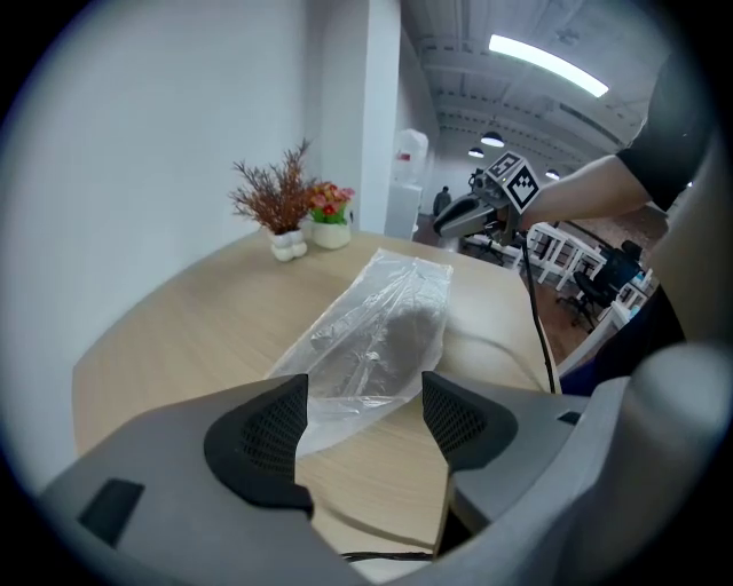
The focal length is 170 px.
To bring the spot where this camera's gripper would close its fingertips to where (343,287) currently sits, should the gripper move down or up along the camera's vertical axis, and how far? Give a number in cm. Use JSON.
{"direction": "up", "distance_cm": 5.9}

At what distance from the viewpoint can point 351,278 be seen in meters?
0.403

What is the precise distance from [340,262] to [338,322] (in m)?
0.203

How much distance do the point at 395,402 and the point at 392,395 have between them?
0.010 m

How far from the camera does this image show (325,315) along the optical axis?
0.313m

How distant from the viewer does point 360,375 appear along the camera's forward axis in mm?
228

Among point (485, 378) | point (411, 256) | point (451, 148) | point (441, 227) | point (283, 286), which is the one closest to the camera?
point (485, 378)

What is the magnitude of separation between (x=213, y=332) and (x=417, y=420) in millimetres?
365

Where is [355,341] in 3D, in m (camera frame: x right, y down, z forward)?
(-0.009, 0.083, 0.272)

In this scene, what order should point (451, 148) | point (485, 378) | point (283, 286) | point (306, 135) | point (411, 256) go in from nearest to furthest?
point (485, 378) → point (283, 286) → point (411, 256) → point (306, 135) → point (451, 148)

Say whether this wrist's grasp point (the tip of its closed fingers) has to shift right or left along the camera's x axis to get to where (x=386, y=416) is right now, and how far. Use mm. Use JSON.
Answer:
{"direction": "right", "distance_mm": 24}

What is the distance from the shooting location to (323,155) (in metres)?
0.812

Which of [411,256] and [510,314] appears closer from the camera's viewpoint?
[510,314]

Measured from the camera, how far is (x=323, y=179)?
90.1 centimetres

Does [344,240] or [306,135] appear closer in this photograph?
[344,240]

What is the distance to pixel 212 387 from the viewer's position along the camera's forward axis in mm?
187

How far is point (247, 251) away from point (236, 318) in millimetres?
306

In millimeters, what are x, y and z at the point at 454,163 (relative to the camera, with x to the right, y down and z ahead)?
(2178, -2987, 3198)

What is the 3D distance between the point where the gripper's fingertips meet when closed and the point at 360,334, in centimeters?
17.5

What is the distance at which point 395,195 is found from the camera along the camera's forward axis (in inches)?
54.35

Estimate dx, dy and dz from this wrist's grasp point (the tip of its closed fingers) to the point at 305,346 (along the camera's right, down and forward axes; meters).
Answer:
(-0.096, 0.035, 0.151)

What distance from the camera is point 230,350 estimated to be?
239 mm

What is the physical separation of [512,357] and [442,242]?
2.679 meters

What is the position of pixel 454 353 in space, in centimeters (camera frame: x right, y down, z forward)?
(15.3, 10.3, 25.4)

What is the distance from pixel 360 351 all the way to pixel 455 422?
0.677 ft

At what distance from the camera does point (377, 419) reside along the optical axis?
18.2 centimetres

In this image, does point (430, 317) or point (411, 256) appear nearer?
point (430, 317)
